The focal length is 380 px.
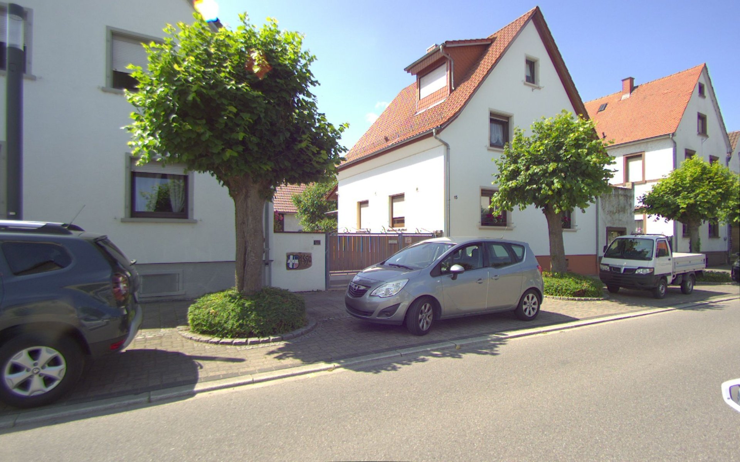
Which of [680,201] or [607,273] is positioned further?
[680,201]

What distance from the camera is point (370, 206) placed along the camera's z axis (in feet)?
57.1

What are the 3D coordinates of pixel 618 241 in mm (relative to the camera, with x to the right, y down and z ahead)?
(7853, 256, 12122)

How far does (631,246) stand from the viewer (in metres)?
11.9

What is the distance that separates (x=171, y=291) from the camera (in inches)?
352

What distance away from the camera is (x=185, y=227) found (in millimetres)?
9041

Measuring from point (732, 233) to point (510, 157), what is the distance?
87.1 feet

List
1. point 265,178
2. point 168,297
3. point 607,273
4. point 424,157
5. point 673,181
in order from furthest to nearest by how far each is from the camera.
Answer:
point 673,181 → point 424,157 → point 607,273 → point 168,297 → point 265,178

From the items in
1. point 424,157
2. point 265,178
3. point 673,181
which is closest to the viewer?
point 265,178

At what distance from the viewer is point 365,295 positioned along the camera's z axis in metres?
6.15

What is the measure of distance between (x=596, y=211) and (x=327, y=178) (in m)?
16.0

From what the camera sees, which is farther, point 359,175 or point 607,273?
point 359,175

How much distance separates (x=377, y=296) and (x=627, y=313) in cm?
589

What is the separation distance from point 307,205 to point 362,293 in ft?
82.4

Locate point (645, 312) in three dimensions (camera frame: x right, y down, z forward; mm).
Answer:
(5997, 1660, 8339)

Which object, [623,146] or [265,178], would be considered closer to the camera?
[265,178]

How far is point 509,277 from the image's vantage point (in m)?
7.27

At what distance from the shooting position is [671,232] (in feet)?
70.5

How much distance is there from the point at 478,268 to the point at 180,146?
5273 millimetres

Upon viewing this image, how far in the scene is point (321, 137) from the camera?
279 inches

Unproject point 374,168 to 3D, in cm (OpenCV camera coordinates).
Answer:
(7, -282, 1705)

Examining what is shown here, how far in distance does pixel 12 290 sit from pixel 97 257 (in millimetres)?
682

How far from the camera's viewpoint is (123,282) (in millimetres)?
4181
